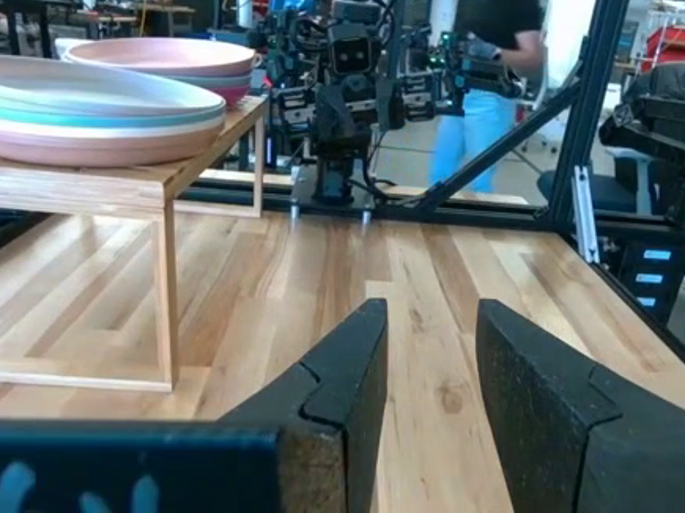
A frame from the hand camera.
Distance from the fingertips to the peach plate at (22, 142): 32 cm.
